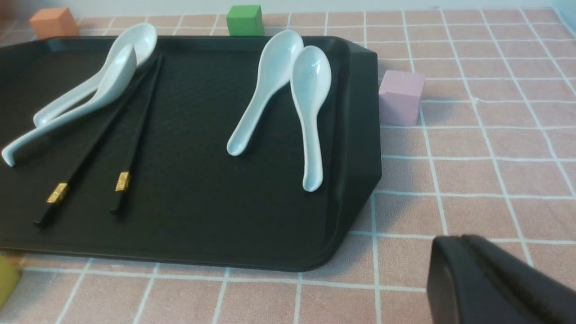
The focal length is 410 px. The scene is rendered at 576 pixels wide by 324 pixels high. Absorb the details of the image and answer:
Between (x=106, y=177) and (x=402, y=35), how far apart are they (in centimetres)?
37.0

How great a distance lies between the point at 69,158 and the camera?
37.6 cm

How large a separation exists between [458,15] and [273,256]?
1.370 ft

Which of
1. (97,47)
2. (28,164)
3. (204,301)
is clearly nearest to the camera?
(204,301)

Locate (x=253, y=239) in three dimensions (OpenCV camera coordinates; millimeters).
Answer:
(-31, 51, 295)

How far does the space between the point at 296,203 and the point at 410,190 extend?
90 millimetres

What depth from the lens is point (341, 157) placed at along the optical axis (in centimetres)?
32.1

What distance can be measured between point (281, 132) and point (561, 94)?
27.2 cm

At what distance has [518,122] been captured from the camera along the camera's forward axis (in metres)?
0.37

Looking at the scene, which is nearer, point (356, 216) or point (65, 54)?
point (356, 216)

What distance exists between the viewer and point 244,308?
10.26 inches

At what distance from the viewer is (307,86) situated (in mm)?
402

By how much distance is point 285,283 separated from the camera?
0.27 m

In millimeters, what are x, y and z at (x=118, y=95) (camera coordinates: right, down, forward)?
(-187, -78, 430)

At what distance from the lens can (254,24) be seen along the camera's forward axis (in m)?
0.48

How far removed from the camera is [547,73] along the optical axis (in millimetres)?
421

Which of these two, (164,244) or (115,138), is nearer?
(164,244)

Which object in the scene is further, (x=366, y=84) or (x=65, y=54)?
(x=65, y=54)

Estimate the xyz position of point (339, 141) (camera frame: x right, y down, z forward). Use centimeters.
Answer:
(3.6, -2.3, 34.1)

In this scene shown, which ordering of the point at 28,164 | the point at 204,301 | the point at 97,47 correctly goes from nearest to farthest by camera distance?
the point at 204,301 → the point at 28,164 → the point at 97,47

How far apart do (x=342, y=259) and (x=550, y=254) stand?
5.37 inches

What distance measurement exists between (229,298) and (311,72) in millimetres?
237

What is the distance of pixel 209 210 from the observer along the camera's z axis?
0.32 m
